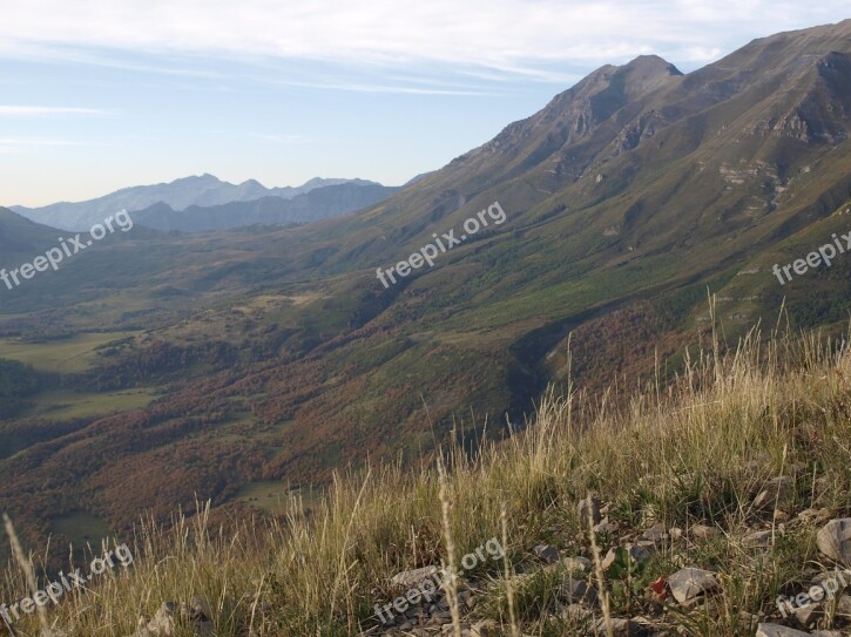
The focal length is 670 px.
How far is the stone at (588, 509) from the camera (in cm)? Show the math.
Opposite edges: (595, 497), (595, 524)
Real size ≈ 22.7 cm
Apparent size = 524 − 497 = 27 px
Distance = focal length × real size ÷ apparent size = 670 × 22.7 ÷ 27 = 563.3 cm
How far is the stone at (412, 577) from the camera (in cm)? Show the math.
Opposite edges: (391, 583), (439, 569)
Real size ≈ 38.4 cm
Apparent size = √((439 − 391)² + (583 − 569)²) = 50 px
Distance = focal length × real size ÷ apparent size = 670 × 38.4 ÷ 50 = 514.6 cm
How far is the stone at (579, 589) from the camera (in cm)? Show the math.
Opposite edges: (561, 590), (596, 590)
Real size ≈ 22.7 cm
Apparent size = 596 − 561 = 35 px
Distance = focal length × real size ÷ apparent size = 670 × 22.7 ÷ 35 = 434.5 cm
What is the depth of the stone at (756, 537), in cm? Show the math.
Opposite edges: (741, 539), (771, 538)
Real size ≈ 20.9 cm
Apparent size = √((771 − 741)² + (539 − 538)²) = 30 px
Distance = focal length × real size ÷ apparent size = 670 × 20.9 ÷ 30 = 466.8 cm
